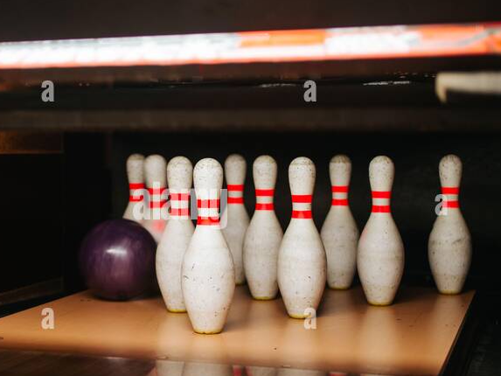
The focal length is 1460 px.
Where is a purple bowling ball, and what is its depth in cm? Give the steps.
Position in the image: (119, 260)
Edge pixels: (103, 221), (134, 297)
Apparent size = √((134 - 103)² + (297 - 221)²) = 82 px
Real size ≈ 21.9 cm
Depth = focal length · real size / apparent size = 1460 · 21.9 / 82 = 389.9 cm
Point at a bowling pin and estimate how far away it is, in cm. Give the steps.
Position in the image: (209, 256)
Edge pixels: (209, 159), (209, 331)
Apparent size = 331 - 159 = 172 px
Real size ≈ 39.8 cm
Depth = focal length · real size / apparent size = 1460 · 39.8 / 172 = 337.8 cm
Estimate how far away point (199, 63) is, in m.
2.12
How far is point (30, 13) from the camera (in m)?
2.13
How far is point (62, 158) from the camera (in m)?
4.84
